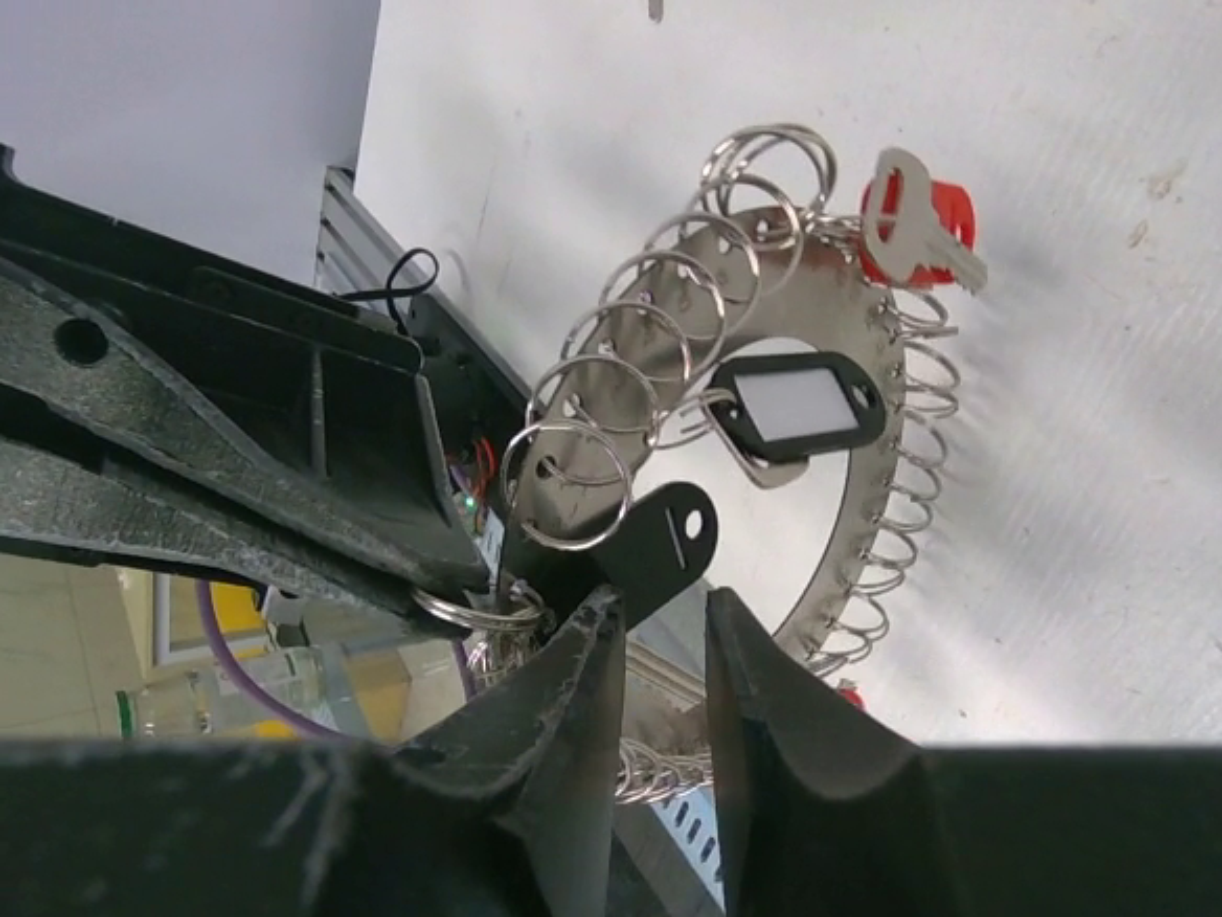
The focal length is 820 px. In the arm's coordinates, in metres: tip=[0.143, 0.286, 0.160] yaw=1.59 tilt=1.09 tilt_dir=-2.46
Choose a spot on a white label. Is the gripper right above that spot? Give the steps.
White label: at (798, 405)
Spot straight below the gripper: (1039, 534)
Gap right in the image ~ -0.012 m
Gap up in the image ~ 0.036 m
Image right, in the arm's axes = (cos(yaw), sin(yaw)) = (cos(1.59), sin(1.59)) = (-0.019, 1.000)
Image up, in the arm's axes = (-sin(yaw), cos(yaw)) = (-1.000, -0.019)
Move = gap right * image right + gap up * image up = -0.012 * (-0.019, 1.000) + 0.036 * (-1.000, -0.019) = (-0.036, -0.013) m
Target = tip + move = (0.143, 0.286) + (-0.036, -0.013) = (0.107, 0.273) m
Length of the move = sqrt((-0.036)**2 + (-0.013)**2) = 0.038 m
Lined up (within 0.02 m)? 0.038 >= 0.02, so no
